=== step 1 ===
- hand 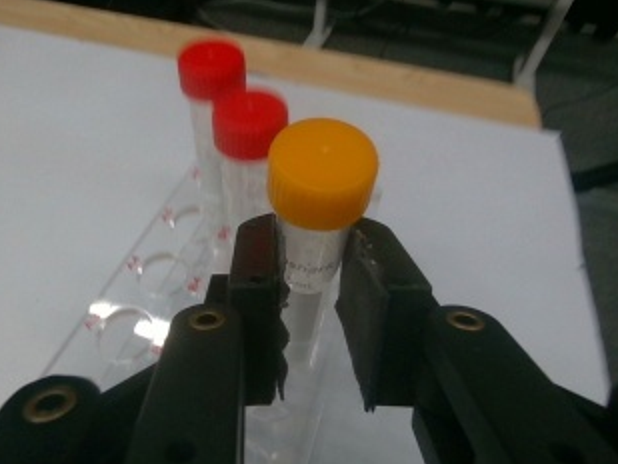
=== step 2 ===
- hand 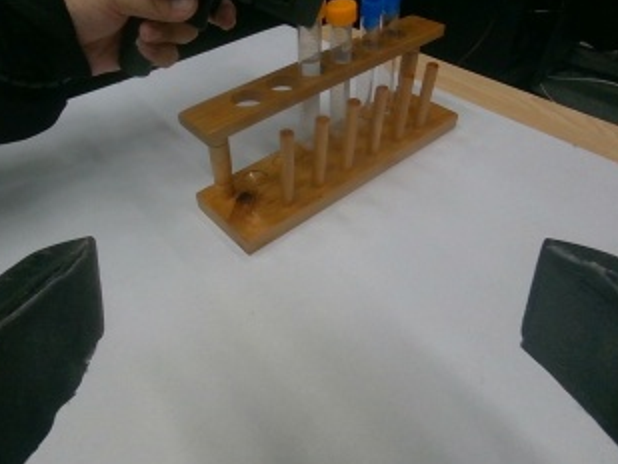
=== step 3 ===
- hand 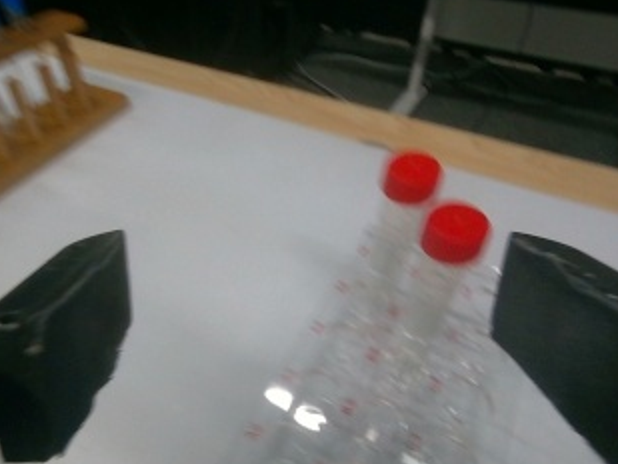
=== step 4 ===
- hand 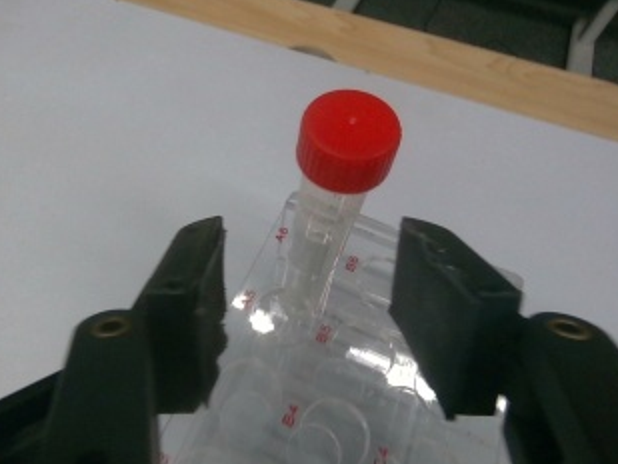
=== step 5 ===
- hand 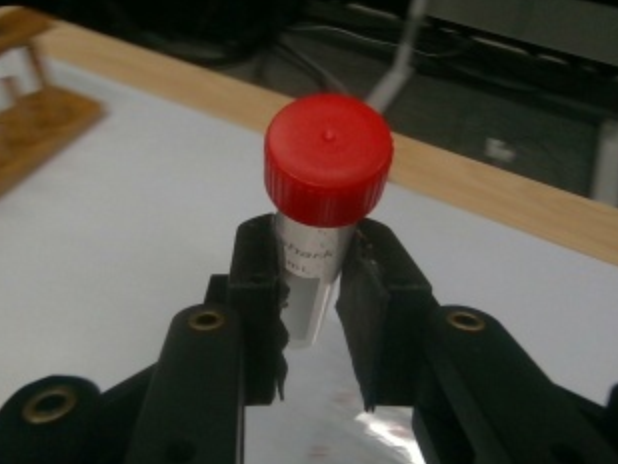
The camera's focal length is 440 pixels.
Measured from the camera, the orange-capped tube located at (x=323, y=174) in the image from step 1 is 6.7 cm away.
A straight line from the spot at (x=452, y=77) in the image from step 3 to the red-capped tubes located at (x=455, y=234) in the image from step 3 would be 188.7 cm long.
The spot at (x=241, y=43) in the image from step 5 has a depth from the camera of 157.6 cm.
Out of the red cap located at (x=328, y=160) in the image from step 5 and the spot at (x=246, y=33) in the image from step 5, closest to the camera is the red cap located at (x=328, y=160) in the image from step 5.
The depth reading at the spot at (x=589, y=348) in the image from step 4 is 6.6 cm.
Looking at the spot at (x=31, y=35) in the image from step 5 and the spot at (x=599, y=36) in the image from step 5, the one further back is the spot at (x=599, y=36) in the image from step 5.
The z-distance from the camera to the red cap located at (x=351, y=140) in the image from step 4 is 8.8 cm.
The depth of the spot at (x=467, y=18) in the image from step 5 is 150.1 cm.
